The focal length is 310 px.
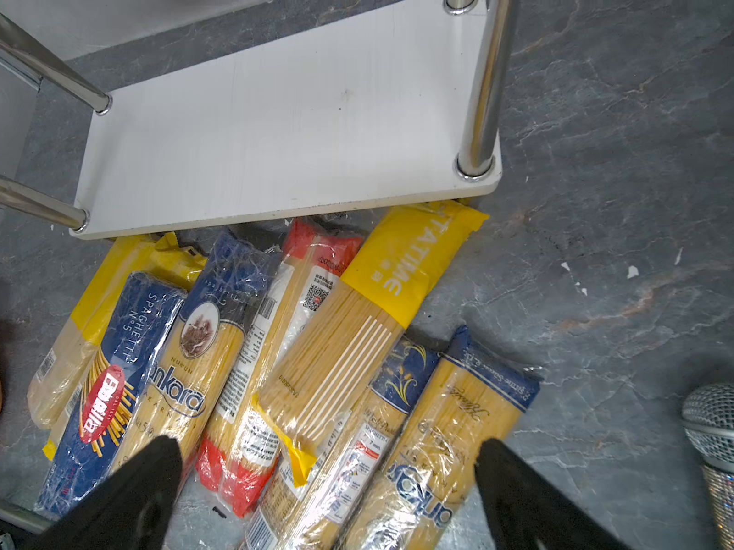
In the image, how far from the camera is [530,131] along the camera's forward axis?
332 millimetres

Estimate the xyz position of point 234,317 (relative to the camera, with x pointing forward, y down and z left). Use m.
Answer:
(0.299, 0.041, 0.137)

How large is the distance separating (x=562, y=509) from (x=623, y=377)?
26.9cm

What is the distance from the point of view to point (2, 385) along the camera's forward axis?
40.4cm

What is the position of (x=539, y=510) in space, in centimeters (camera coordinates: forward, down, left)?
(7.2, 4.7, -3.6)

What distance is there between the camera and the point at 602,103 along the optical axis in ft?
1.07

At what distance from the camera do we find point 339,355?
0.27 metres

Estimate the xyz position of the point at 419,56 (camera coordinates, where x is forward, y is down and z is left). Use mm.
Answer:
(300, -194, -47)

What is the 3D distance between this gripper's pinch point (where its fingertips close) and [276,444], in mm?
245

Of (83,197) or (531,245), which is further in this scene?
(83,197)

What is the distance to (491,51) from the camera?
158 millimetres

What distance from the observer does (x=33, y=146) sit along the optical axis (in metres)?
0.51

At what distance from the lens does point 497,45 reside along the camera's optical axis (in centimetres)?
15.4

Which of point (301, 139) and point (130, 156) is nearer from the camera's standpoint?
point (301, 139)

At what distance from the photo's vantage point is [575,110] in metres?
0.33

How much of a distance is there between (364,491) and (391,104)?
331 millimetres

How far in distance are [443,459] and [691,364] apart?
0.20 m

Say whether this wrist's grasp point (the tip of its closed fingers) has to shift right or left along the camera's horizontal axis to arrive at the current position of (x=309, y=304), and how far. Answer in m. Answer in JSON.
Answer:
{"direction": "left", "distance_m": 0.047}

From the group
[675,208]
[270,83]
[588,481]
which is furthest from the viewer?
[270,83]

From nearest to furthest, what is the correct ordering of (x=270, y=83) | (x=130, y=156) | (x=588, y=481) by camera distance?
(x=588, y=481) → (x=270, y=83) → (x=130, y=156)

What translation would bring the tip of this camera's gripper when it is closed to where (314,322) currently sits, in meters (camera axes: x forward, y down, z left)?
(0.196, -0.008, 0.039)

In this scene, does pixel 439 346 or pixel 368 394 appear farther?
pixel 439 346

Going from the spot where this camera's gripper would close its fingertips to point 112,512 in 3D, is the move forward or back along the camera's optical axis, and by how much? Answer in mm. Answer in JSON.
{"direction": "back", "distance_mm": 39}

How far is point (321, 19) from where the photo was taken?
0.42 metres

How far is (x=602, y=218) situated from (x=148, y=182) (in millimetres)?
474

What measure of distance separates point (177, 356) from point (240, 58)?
325mm

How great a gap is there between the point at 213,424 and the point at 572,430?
0.33 m
